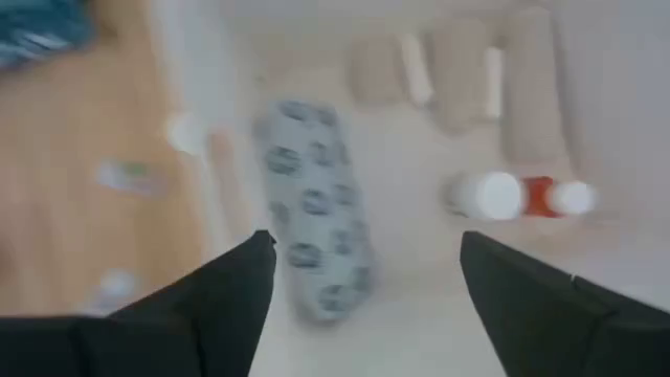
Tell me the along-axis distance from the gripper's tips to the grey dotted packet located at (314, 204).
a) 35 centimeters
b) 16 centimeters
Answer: b) 16 centimeters
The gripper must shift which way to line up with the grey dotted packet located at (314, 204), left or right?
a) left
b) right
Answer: a) left
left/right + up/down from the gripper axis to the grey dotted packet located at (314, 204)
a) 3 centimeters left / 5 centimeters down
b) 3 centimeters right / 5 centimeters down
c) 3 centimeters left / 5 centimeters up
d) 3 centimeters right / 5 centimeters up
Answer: a) 3 centimeters left / 5 centimeters down
